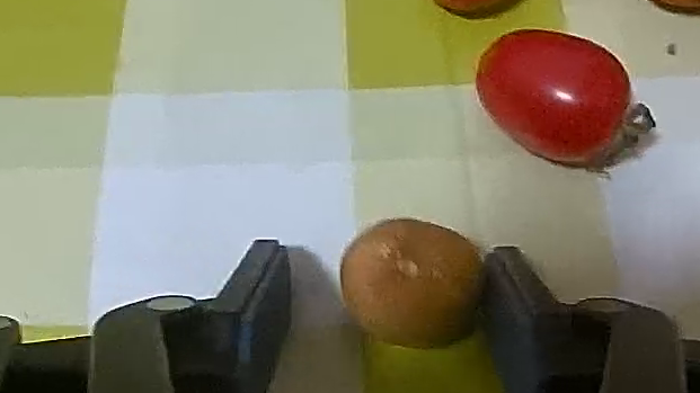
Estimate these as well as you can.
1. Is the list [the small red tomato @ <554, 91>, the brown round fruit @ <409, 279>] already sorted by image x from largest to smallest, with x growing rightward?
Yes.
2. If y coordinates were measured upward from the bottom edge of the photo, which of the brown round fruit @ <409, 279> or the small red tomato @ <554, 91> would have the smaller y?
The brown round fruit.
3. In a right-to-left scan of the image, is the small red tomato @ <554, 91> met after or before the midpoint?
Before.
